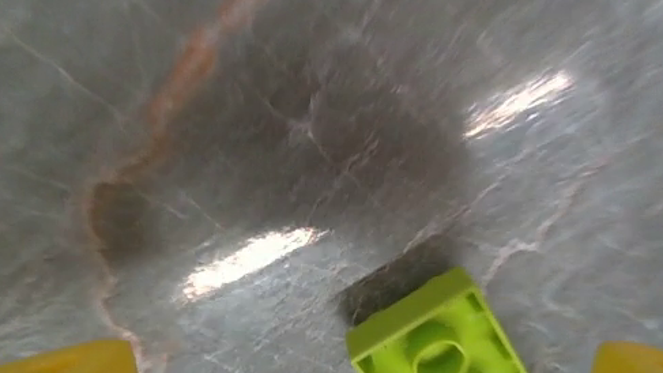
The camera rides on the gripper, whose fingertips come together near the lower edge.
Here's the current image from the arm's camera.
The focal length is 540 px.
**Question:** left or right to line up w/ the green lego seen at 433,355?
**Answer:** right

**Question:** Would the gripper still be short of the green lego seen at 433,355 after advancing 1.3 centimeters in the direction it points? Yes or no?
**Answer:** Yes

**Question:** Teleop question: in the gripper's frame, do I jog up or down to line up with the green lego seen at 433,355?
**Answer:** Down

